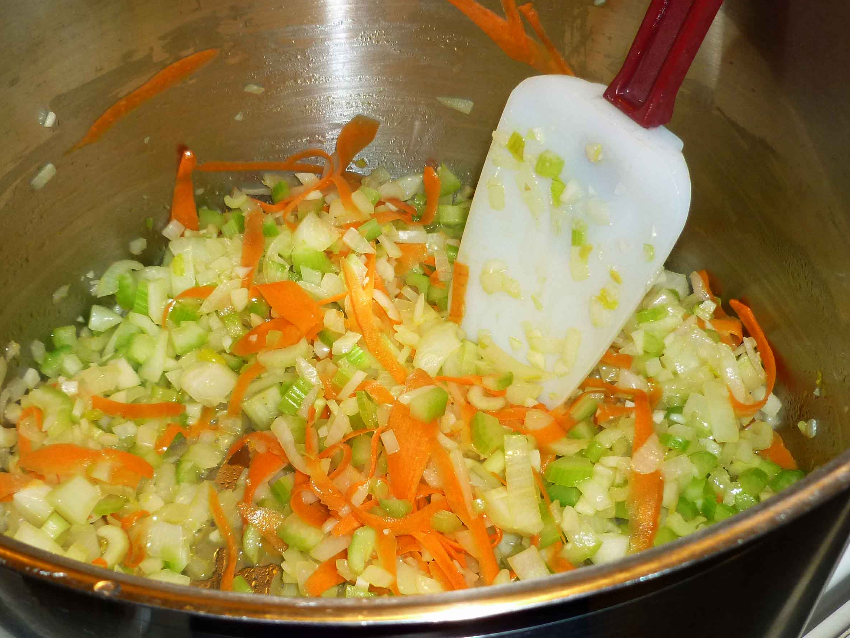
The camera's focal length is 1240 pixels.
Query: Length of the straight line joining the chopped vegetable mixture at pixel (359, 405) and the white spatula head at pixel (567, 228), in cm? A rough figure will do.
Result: 8 centimetres
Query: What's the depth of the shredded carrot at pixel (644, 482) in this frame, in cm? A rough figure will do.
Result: 36 centimetres
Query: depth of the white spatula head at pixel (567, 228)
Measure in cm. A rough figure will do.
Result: 38 centimetres
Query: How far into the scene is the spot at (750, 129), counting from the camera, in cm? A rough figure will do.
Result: 38 centimetres
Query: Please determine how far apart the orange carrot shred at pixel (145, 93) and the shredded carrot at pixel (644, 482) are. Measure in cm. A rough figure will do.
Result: 20 centimetres
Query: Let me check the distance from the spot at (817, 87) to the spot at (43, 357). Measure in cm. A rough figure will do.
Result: 25 centimetres
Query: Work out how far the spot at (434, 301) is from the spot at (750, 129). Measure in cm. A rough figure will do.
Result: 12 centimetres
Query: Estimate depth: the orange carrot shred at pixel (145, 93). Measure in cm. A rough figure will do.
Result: 40 centimetres
